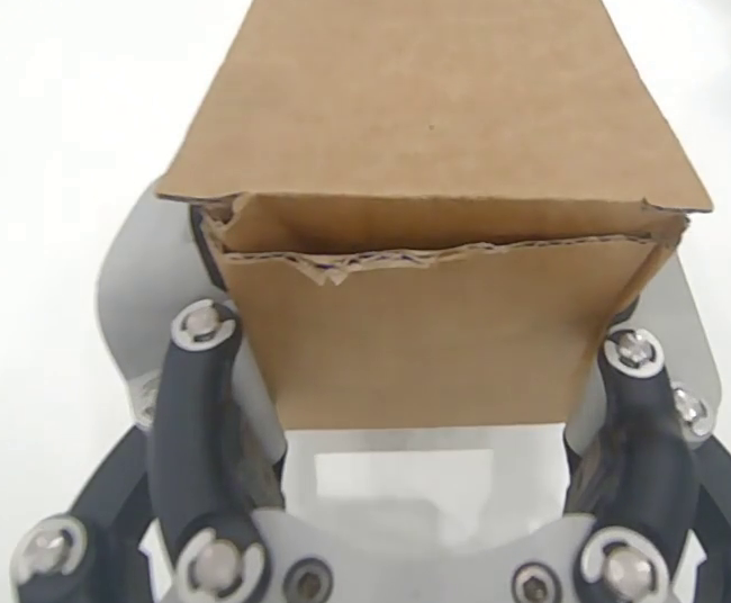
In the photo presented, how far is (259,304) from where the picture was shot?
92 millimetres

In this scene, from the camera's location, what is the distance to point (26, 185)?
21.5 cm

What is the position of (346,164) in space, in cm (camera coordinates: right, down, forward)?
(-0.3, -2.1, 8.4)

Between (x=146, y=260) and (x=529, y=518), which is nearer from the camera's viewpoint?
(x=146, y=260)

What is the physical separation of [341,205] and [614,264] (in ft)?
0.15

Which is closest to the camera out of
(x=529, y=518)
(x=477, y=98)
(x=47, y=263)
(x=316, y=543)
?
(x=316, y=543)

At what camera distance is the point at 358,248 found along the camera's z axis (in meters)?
0.09

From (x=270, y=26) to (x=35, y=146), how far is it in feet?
0.52

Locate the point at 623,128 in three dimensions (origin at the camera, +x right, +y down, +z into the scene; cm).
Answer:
(4.5, -3.0, 8.6)

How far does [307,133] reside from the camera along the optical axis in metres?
0.09

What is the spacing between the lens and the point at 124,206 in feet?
0.70

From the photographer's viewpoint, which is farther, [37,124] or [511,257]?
[37,124]

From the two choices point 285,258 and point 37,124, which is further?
point 37,124

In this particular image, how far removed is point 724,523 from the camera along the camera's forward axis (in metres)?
0.08

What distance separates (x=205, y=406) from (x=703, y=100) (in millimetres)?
256

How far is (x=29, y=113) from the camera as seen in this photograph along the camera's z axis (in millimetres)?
224

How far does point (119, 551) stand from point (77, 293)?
0.452 feet

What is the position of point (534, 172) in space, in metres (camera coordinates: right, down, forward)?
(0.027, -0.020, 0.082)

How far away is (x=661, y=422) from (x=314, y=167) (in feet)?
0.22

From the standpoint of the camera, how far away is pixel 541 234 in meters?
0.08

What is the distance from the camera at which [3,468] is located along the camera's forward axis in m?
0.18

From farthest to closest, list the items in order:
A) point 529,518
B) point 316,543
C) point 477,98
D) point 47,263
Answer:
point 47,263
point 529,518
point 477,98
point 316,543

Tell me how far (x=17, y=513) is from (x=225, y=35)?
19.9 cm
